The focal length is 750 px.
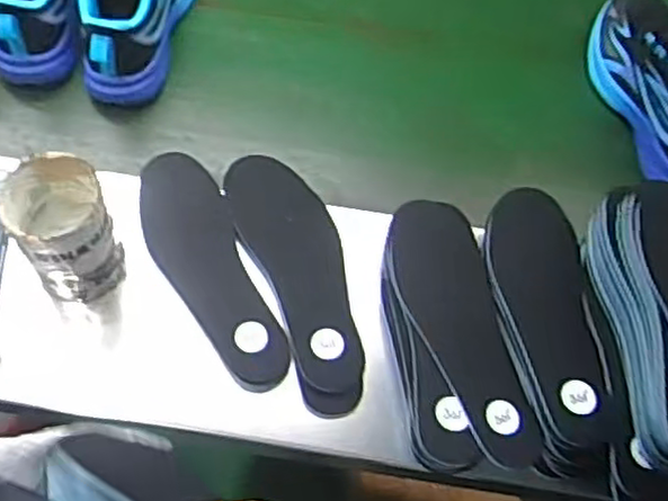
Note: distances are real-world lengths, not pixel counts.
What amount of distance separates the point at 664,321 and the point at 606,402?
8.1 cm

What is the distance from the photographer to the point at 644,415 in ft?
1.945

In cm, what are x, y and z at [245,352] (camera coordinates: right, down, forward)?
(-7.8, 9.0, 64.8)

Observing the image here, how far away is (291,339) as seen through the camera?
65.2cm

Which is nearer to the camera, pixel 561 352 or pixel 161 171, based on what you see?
pixel 561 352

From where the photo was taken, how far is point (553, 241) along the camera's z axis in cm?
67.5

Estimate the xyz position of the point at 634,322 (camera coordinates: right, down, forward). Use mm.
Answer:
(234, 58, 618)

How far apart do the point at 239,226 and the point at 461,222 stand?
202mm

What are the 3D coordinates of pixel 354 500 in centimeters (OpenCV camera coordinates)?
(2.8, 36.3, 108.6)

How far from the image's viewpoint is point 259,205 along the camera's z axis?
0.706 metres

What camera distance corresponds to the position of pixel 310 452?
0.642 meters

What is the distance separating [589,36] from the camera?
84.6cm

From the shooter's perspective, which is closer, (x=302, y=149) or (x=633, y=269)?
(x=633, y=269)

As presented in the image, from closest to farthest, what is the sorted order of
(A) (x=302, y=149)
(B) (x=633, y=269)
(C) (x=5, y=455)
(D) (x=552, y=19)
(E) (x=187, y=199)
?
1. (C) (x=5, y=455)
2. (B) (x=633, y=269)
3. (E) (x=187, y=199)
4. (A) (x=302, y=149)
5. (D) (x=552, y=19)

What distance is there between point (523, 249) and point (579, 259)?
2.39 inches

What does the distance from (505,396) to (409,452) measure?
0.310 ft

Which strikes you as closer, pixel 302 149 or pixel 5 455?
pixel 5 455

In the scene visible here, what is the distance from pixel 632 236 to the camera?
2.026 feet

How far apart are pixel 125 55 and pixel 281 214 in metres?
0.219

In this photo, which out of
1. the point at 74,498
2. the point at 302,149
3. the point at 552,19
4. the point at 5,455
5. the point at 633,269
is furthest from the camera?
the point at 552,19

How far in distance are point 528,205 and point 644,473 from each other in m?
0.235

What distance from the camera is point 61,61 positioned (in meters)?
0.761

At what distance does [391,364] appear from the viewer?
25.84 inches
